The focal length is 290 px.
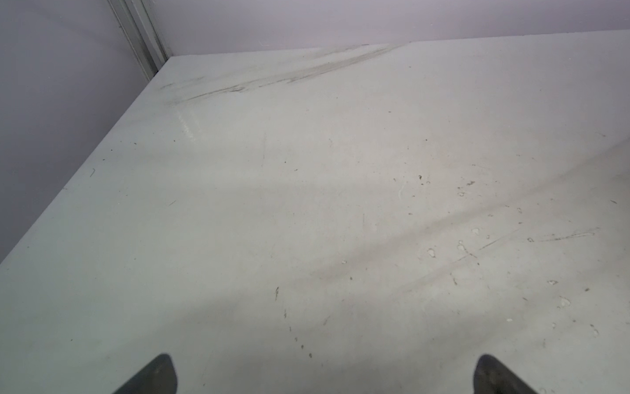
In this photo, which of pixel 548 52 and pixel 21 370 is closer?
pixel 21 370

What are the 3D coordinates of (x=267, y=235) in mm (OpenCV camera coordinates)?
(-32, 25, 204)

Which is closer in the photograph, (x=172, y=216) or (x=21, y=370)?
(x=21, y=370)

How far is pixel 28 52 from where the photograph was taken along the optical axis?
0.936 feet

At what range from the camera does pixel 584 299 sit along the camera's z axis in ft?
0.496

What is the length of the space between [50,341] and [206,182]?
130 millimetres

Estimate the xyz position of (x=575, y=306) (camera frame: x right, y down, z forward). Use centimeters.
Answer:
(13.8, 5.4, 14.9)

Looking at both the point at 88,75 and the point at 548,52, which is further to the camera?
the point at 88,75

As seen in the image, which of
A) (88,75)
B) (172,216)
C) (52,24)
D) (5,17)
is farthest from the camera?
(88,75)

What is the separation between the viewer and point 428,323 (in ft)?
0.506

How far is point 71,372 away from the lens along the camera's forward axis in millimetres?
163

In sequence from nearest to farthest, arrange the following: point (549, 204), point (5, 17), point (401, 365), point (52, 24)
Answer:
point (401, 365) → point (549, 204) → point (5, 17) → point (52, 24)

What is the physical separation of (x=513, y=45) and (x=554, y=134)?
15.1 cm

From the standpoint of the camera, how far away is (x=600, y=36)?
32.2cm

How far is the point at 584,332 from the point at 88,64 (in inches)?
19.02

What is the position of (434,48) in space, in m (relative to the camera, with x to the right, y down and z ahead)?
(0.141, -0.162, 0.346)

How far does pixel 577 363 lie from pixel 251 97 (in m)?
0.319

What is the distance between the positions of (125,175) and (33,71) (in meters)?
0.137

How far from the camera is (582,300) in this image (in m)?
0.151

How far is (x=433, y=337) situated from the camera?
5.89 inches

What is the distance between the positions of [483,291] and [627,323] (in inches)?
2.63

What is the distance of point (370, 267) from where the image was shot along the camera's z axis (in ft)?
0.589

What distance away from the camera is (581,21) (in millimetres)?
351
